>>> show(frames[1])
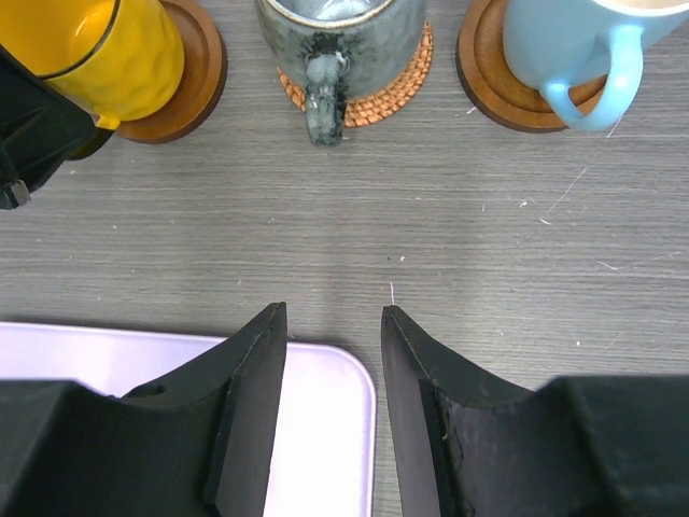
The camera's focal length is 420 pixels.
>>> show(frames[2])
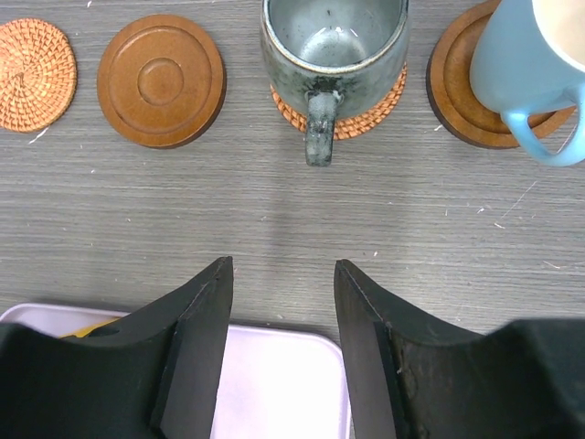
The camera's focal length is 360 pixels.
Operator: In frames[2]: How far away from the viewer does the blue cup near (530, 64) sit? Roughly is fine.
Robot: 18 cm.
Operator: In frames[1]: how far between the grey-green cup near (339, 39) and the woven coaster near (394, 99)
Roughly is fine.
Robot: 9 cm.
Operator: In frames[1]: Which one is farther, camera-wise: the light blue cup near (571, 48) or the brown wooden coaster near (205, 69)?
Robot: The brown wooden coaster.
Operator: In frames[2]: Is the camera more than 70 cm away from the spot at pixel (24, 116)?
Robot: No.
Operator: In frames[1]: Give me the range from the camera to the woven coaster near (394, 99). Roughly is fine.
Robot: 28 cm.
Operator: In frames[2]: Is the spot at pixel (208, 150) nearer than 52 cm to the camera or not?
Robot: Yes.
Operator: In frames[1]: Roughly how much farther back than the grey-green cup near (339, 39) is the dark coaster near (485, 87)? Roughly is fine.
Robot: 7 cm.
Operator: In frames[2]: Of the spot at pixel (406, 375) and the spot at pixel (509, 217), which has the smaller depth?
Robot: The spot at pixel (406, 375).
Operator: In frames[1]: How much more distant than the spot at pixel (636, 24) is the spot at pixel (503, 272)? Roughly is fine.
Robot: 10 cm.
